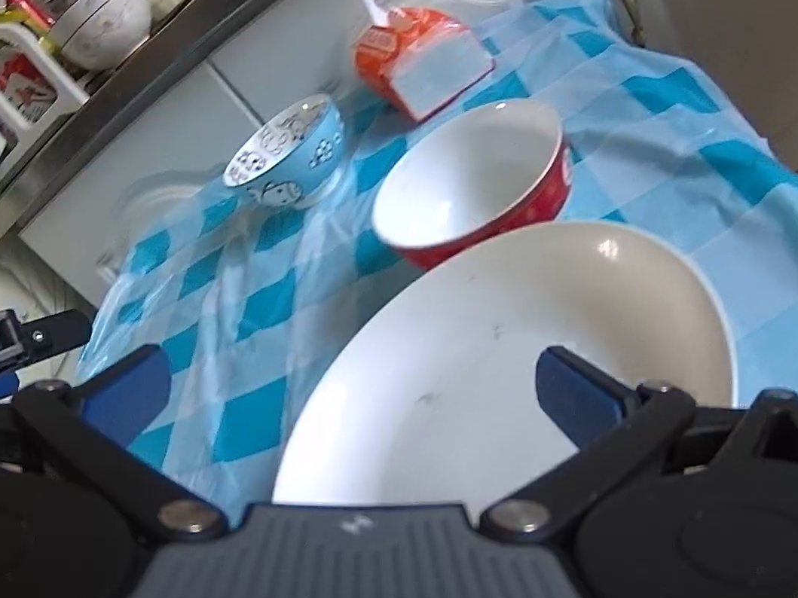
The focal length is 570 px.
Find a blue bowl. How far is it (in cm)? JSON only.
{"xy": [288, 163], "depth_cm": 43.2}
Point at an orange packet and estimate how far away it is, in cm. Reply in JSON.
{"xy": [420, 53], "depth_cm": 44.5}
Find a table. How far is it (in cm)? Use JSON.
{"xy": [736, 174], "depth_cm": 22.5}
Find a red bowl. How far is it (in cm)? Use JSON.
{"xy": [472, 181], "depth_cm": 32.2}
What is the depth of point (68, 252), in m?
0.703
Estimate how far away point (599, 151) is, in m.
0.306
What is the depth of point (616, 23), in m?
0.534
